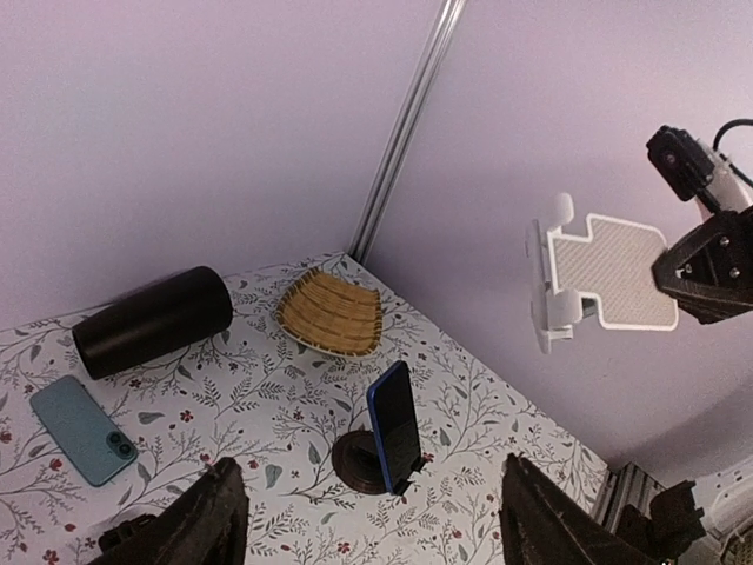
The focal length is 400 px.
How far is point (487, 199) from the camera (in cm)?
70.2
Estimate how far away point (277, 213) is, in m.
0.683
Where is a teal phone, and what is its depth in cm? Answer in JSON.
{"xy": [87, 436], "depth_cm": 34.1}
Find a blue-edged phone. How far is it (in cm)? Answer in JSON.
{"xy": [391, 394], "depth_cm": 39.2}
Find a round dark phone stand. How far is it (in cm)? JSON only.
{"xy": [357, 464], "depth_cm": 44.5}
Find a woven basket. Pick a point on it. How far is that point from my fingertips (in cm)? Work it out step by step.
Where the fingertips would meet: pixel (374, 479), depth ≈ 9.4 cm
Woven basket: pixel (331, 314), depth ≈ 67.5 cm
Ahead = object depth − fingertip depth = 67.5 − 9.4 = 58.1 cm
Right of the fingertips ≈ -7.1 cm
Down from the fingertips ≈ 1.2 cm
Distance = √(ahead² + right² + down²) = √(58.1² + (-7.1)² + 1.2²) = 58.5 cm
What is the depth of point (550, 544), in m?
0.061
